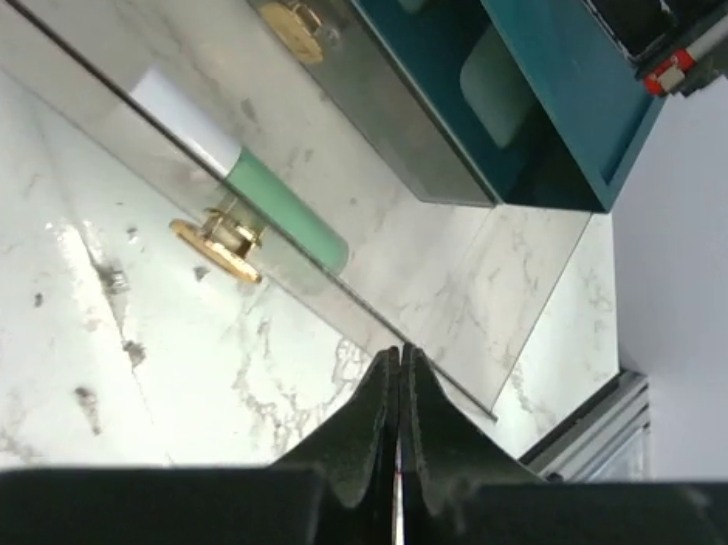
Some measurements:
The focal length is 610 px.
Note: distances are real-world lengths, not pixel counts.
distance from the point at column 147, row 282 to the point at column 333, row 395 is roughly 16.0 cm
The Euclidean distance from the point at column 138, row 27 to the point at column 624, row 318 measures 65.9 cm.
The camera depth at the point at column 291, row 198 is 26.2 cm.
